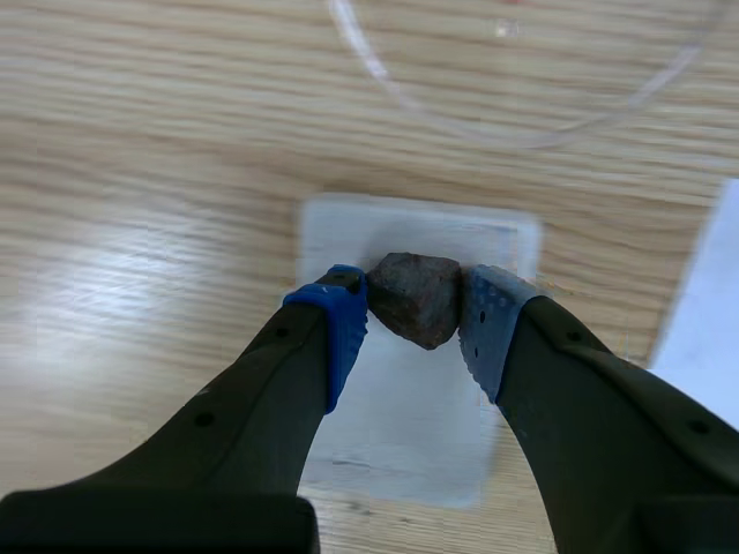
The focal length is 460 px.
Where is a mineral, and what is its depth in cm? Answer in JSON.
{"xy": [418, 297], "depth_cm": 12.9}
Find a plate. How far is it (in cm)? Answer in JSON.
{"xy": [405, 444], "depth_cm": 14.6}
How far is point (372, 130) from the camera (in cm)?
12.0
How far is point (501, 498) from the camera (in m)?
0.17
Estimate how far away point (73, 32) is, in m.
0.12
